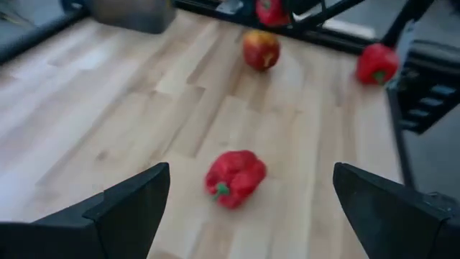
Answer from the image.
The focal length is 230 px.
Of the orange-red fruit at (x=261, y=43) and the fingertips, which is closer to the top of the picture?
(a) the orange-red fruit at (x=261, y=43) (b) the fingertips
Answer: a
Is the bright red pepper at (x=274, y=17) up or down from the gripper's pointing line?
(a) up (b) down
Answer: a
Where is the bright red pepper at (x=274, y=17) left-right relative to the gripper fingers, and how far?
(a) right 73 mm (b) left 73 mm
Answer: a
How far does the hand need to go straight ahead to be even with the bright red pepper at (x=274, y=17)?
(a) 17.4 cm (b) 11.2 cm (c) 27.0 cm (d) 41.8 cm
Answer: d
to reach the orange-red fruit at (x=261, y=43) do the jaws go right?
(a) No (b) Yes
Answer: b
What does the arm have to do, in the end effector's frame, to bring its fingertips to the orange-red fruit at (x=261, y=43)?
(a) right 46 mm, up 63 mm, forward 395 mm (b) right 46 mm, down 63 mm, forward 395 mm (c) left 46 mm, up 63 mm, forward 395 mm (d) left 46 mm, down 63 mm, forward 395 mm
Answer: a
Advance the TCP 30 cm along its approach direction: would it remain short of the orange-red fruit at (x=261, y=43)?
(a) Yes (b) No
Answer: a
